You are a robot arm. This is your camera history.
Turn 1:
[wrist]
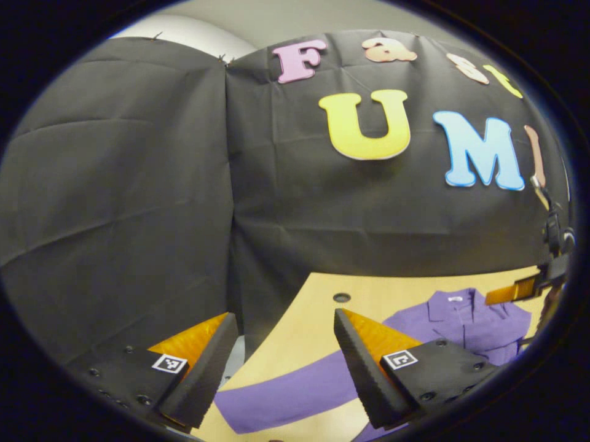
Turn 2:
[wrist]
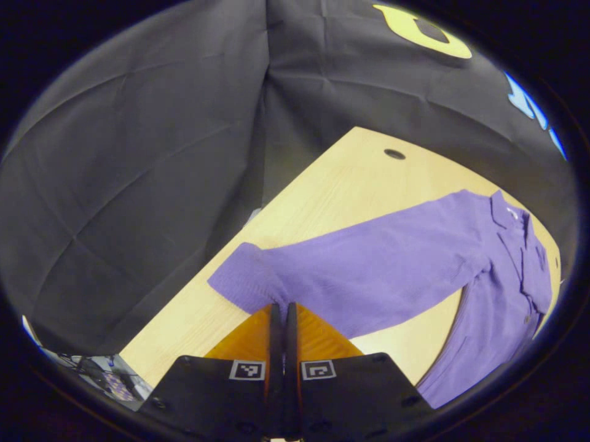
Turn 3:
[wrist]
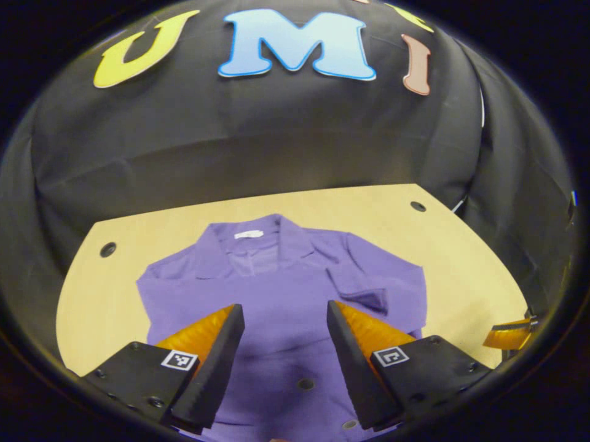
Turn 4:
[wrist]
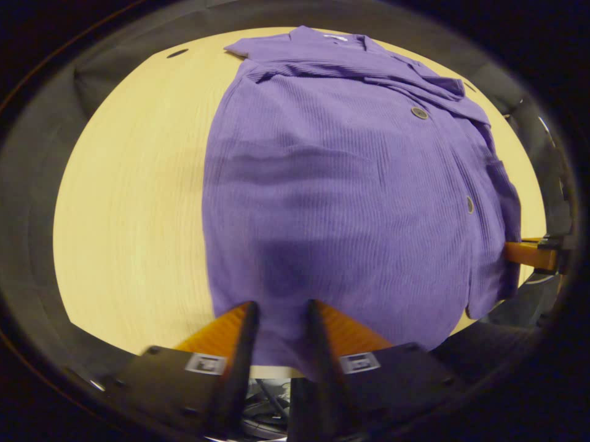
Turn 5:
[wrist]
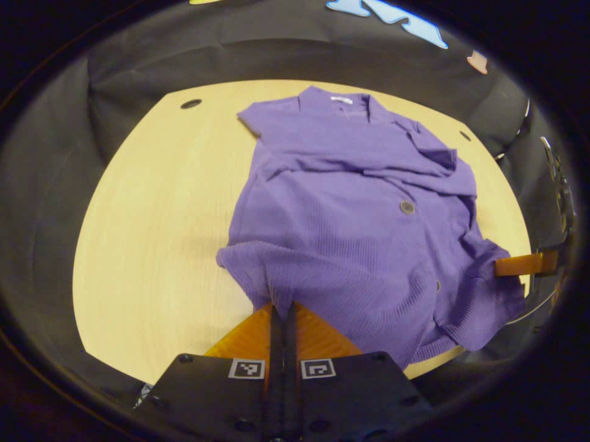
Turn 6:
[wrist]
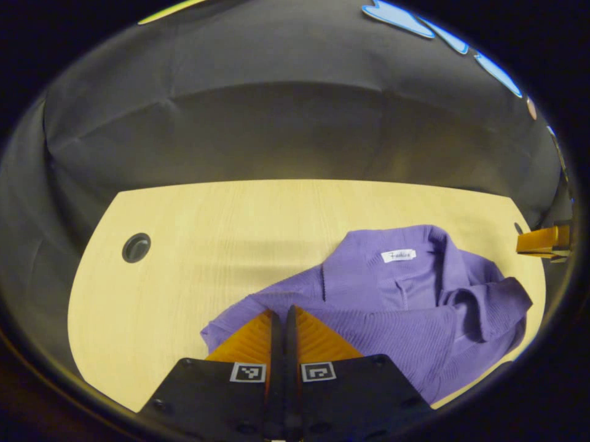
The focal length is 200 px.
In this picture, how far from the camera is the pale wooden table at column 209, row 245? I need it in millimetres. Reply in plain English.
The estimated depth of the pale wooden table at column 209, row 245 from the camera is 266 millimeters.

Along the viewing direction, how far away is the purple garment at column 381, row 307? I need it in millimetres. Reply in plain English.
Along the camera's viewing axis, the purple garment at column 381, row 307 is 191 millimeters out.

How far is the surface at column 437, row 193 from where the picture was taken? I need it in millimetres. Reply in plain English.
The depth of the surface at column 437, row 193 is 380 millimeters.

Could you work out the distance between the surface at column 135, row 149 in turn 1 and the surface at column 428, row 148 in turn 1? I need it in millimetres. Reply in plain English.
The surface at column 428, row 148 in turn 1 lies at a distance from the surface at column 135, row 149 in turn 1 of about 1175 millimeters.

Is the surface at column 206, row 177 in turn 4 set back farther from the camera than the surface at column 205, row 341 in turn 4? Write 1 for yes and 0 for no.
1

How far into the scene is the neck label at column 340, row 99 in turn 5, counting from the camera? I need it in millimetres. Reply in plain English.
The distance between the lens and the neck label at column 340, row 99 in turn 5 is 414 millimeters.

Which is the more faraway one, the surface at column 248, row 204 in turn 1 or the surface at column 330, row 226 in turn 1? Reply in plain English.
From the camera's viewpoint, the farther of the surface at column 248, row 204 in turn 1 and the surface at column 330, row 226 in turn 1 is the surface at column 248, row 204 in turn 1.

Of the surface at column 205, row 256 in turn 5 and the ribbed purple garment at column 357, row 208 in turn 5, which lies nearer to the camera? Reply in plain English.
Of the surface at column 205, row 256 in turn 5 and the ribbed purple garment at column 357, row 208 in turn 5, the one in front from the camera's view is the surface at column 205, row 256 in turn 5.

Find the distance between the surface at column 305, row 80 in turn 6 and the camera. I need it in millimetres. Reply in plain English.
The range from the camera to the surface at column 305, row 80 in turn 6 is 220 millimeters.

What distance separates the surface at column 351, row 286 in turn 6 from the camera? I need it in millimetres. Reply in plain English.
The z-distance from the camera to the surface at column 351, row 286 in turn 6 is 208 millimeters.

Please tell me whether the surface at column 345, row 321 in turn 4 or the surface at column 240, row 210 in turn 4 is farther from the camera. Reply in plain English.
Of the two, the surface at column 345, row 321 in turn 4 and the surface at column 240, row 210 in turn 4, the farther is the surface at column 240, row 210 in turn 4.

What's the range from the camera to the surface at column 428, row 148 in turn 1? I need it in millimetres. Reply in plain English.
Along the camera's viewing axis, the surface at column 428, row 148 in turn 1 is 604 millimeters out.

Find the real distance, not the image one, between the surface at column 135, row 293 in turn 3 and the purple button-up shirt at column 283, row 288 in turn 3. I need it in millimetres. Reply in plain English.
Taking depth into account, the surface at column 135, row 293 in turn 3 and the purple button-up shirt at column 283, row 288 in turn 3 are 293 millimeters apart.

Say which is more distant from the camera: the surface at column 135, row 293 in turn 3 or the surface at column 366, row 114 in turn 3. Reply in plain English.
Comparing how far the surface at column 135, row 293 in turn 3 and the surface at column 366, row 114 in turn 3 are from the camera, the farther is the surface at column 366, row 114 in turn 3.

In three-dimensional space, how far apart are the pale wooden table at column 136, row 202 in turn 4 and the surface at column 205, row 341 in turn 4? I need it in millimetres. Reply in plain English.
From the pale wooden table at column 136, row 202 in turn 4 to the surface at column 205, row 341 in turn 4 it is 160 millimeters.

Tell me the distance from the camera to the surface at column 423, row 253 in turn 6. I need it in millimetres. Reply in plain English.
Seen from the camera, the surface at column 423, row 253 in turn 6 lies at a depth of 244 millimeters.

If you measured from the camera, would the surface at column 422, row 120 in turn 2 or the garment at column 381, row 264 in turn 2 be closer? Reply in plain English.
When the surface at column 422, row 120 in turn 2 and the garment at column 381, row 264 in turn 2 are compared by distance to the camera, the closer is the garment at column 381, row 264 in turn 2.

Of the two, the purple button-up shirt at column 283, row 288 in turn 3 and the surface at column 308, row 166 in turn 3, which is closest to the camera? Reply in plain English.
From the camera's viewpoint, the closer of the purple button-up shirt at column 283, row 288 in turn 3 and the surface at column 308, row 166 in turn 3 is the purple button-up shirt at column 283, row 288 in turn 3.

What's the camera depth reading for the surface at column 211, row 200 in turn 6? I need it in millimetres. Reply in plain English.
The surface at column 211, row 200 in turn 6 has a depth from the camera of 337 millimeters.

